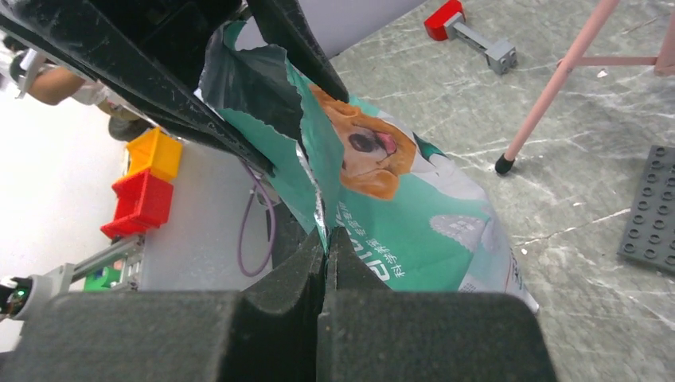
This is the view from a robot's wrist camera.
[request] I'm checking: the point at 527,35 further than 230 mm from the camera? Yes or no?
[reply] Yes
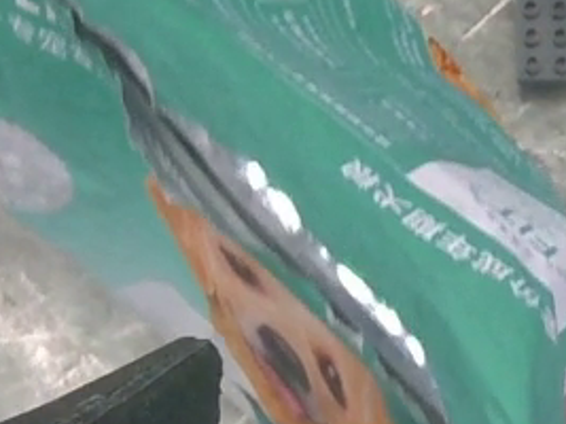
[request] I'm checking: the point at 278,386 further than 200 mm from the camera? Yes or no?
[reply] Yes
